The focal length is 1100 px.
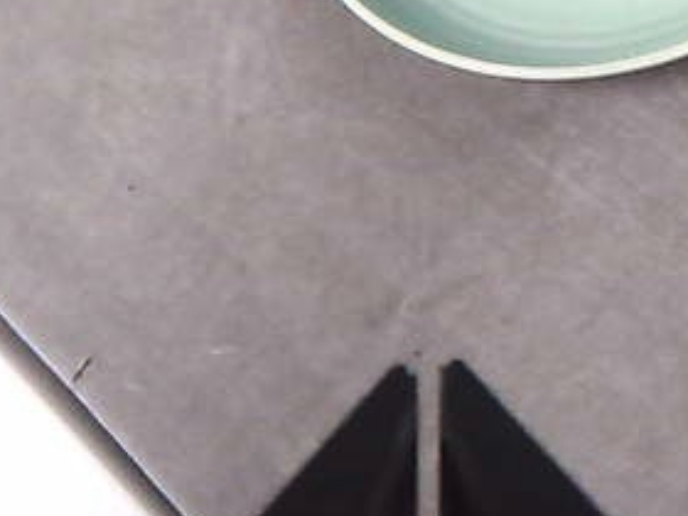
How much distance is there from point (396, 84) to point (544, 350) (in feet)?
0.31

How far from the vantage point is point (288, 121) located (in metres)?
0.35

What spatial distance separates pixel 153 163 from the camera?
1.222 feet

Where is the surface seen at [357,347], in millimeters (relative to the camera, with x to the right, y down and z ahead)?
(4, 26, 328)

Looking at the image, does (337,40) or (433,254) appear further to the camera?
(337,40)

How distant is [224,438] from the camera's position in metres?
0.34

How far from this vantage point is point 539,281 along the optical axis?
30.8 cm

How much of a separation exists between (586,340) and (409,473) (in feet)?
0.66

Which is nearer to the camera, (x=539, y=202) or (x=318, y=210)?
(x=539, y=202)

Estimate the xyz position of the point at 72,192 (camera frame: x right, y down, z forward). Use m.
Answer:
(-0.092, -0.023, 0.384)

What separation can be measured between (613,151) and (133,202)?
0.16 metres

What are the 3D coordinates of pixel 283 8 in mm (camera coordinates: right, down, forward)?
(-20, -83, 365)

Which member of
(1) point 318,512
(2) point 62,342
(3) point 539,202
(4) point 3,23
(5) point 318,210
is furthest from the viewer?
(4) point 3,23

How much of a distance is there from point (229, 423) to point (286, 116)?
3.80 inches

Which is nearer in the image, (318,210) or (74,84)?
(318,210)

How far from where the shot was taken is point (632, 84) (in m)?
0.31

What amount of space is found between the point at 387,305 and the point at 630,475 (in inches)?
3.28

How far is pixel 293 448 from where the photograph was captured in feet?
1.08

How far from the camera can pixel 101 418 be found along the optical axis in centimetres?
36.0

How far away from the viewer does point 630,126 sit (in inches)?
12.01

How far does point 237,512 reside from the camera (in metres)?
0.33

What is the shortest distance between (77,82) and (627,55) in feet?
0.65

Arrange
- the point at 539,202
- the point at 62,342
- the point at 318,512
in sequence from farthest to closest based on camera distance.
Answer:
the point at 62,342, the point at 539,202, the point at 318,512
